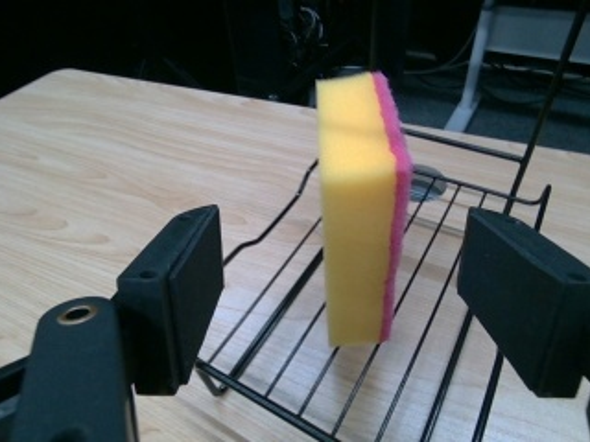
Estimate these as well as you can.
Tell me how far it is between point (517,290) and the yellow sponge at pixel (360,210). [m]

0.061 m.

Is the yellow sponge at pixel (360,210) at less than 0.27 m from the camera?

Yes.

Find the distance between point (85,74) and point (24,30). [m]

0.697 m.

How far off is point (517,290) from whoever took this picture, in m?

0.080 m.

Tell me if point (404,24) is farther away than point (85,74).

Yes.

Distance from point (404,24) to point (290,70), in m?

0.460 m.

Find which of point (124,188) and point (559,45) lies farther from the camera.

Point (559,45).

